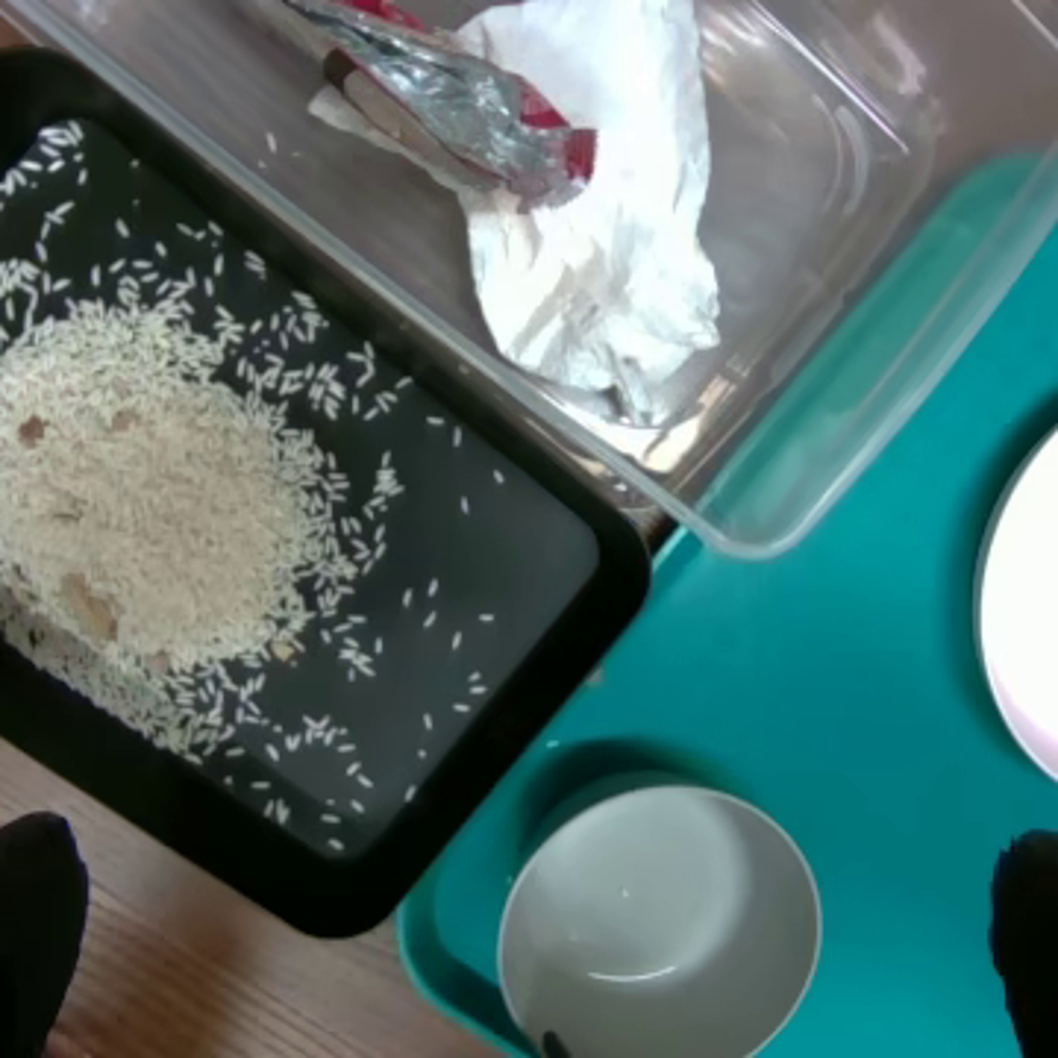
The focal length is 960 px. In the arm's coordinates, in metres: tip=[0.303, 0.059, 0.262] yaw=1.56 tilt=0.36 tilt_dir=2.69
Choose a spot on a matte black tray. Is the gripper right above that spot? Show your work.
Matte black tray: pixel (486, 548)
Going straight down, the gripper lands at: (427, 529)
Gap right in the picture ~ 0.022 m
Gap up in the picture ~ -0.007 m
Picture right, in the arm's axes = (cos(yaw), sin(yaw)) = (cos(1.56), sin(1.56)) = (0.011, 1.000)
Picture up, in the arm's axes = (-sin(yaw), cos(yaw)) = (-1.000, 0.011)
Move = gap right * picture right + gap up * picture up = 0.022 * (0.011, 1.000) + (-0.007) * (-1.000, 0.011) = (0.007, 0.022) m
Target = tip + move = (0.303, 0.059) + (0.007, 0.022) = (0.310, 0.081) m
Distance to move = sqrt(0.007**2 + 0.022**2) = 0.023 m
Lined up (within 0.02 m)? 0.023 >= 0.02, so no
